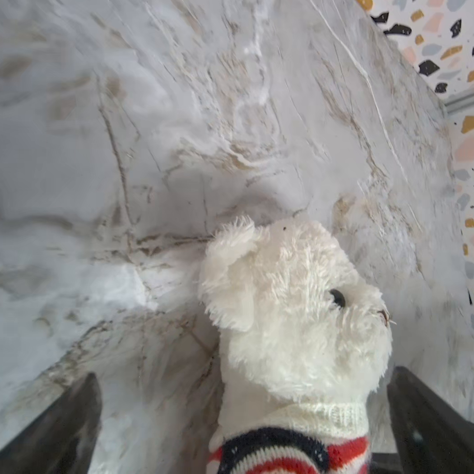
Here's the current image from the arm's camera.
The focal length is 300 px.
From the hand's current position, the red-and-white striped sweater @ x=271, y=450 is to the right.
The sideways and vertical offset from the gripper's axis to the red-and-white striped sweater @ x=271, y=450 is 1.5 centimeters right and 7.6 centimeters down.
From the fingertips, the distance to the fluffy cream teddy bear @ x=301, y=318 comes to 7.7 centimeters.
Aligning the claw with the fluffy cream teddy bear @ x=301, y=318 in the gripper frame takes 3.3 centimeters right and 3.2 centimeters down.
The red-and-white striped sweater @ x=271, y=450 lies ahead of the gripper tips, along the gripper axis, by 2.5 centimeters.
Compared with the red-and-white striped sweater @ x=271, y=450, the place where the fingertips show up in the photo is higher.
